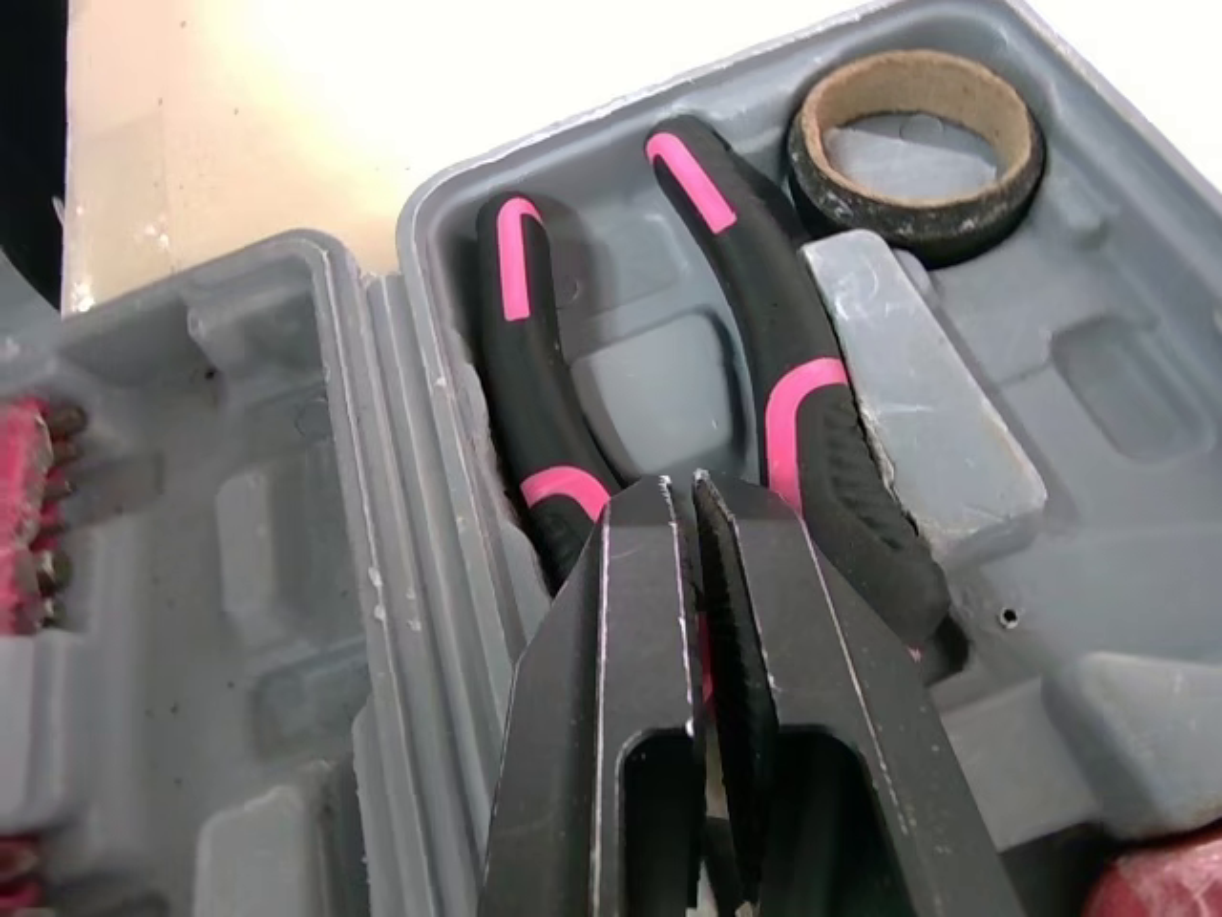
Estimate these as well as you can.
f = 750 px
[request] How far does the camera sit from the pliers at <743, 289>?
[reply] About 4.6 inches.
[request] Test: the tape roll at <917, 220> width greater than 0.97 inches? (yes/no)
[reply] Yes.
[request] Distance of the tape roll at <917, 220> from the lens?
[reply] Its depth is about 4.6 inches.
